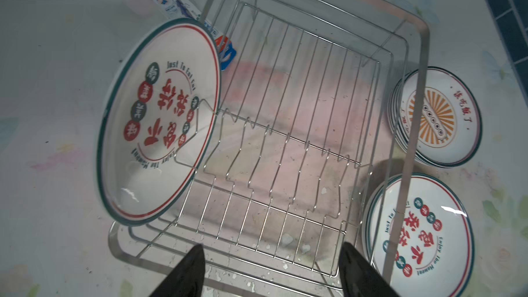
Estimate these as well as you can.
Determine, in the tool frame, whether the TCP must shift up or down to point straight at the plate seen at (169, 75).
up
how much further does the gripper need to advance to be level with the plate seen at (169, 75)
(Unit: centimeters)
12.5 cm
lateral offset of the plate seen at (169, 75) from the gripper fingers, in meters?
left 0.091 m
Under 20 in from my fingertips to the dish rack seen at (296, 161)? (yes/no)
yes
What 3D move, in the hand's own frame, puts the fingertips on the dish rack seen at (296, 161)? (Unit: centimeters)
right 4.9 cm / down 9.9 cm / forward 22.9 cm
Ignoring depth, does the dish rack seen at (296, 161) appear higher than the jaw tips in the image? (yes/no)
yes
